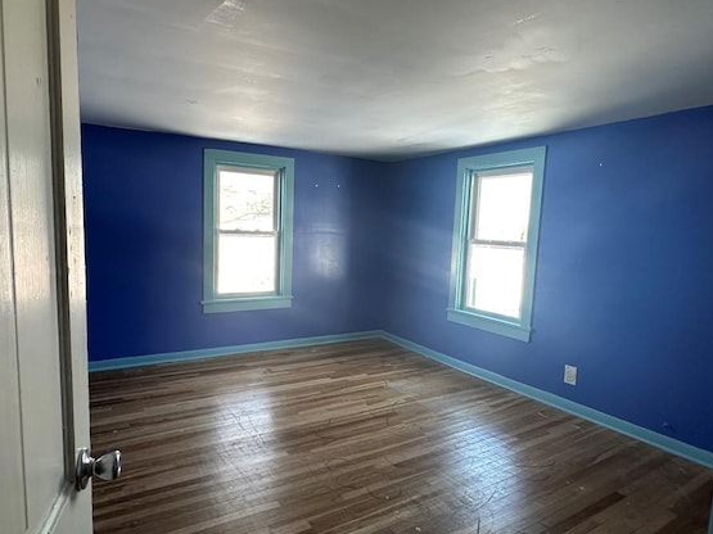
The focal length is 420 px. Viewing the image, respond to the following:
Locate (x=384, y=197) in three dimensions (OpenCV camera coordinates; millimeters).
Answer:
(350, -887, 5338)

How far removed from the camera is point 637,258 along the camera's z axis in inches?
120

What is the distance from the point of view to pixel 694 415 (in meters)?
2.79

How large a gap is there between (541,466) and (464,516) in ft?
2.54

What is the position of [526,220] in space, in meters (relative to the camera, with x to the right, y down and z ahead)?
(1.51, -0.42, 3.81)

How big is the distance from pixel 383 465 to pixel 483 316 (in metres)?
2.11

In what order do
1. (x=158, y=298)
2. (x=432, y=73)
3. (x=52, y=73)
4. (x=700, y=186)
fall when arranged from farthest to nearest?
1. (x=158, y=298)
2. (x=700, y=186)
3. (x=432, y=73)
4. (x=52, y=73)

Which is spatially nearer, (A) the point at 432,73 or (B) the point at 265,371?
(A) the point at 432,73

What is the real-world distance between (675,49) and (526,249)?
2.02 metres

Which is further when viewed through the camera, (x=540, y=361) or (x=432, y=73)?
(x=540, y=361)

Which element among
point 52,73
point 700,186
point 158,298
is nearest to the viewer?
point 52,73

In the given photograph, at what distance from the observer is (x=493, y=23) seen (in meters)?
1.70

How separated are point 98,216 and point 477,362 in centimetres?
385

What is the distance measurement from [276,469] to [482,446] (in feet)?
4.47

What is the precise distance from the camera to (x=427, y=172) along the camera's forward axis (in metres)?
4.76

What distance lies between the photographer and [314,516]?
2028mm

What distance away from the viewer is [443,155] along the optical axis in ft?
14.9

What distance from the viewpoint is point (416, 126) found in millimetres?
3394

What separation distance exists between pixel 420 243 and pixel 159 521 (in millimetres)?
3701

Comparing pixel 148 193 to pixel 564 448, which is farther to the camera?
pixel 148 193

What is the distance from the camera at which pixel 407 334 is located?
514 centimetres

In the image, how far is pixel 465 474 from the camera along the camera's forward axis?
2.47 metres

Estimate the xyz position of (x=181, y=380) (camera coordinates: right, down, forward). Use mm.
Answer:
(-1564, 1016, 3664)
